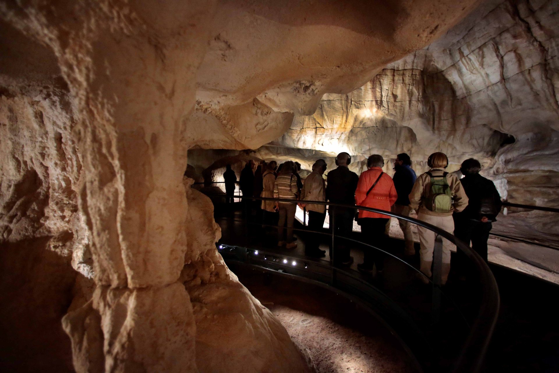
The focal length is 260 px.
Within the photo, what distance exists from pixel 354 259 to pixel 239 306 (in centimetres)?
232

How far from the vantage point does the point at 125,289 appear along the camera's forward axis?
1.38 meters

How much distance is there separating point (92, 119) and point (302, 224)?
5.55m

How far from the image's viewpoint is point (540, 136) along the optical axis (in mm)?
6523

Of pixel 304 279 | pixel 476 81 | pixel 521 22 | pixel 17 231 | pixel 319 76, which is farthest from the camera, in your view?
pixel 476 81

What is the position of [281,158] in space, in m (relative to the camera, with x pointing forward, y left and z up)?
(12.43, -0.10, 1.34)

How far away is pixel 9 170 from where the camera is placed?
1.76 meters

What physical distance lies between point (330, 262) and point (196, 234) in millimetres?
2050

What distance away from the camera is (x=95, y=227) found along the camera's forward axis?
1.31m

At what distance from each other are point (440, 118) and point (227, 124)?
6348 mm

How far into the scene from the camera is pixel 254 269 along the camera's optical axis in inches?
173

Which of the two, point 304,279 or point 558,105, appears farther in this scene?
point 558,105

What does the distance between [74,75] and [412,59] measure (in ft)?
23.9

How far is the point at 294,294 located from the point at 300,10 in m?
4.10

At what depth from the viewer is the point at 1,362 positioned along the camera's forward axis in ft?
5.07

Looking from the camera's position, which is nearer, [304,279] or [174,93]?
[174,93]

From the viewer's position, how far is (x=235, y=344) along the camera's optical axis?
6.35 ft

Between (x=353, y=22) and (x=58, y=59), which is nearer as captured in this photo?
(x=58, y=59)

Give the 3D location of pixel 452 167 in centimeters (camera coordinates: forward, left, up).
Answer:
(918, -607, 65)

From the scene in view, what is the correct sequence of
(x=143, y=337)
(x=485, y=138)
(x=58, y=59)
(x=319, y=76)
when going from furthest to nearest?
(x=485, y=138), (x=319, y=76), (x=143, y=337), (x=58, y=59)

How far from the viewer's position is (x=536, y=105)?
18.2ft

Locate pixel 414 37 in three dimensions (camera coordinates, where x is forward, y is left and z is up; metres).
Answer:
(2.04, -1.06, 1.16)

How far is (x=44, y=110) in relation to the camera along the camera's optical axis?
1.61 metres
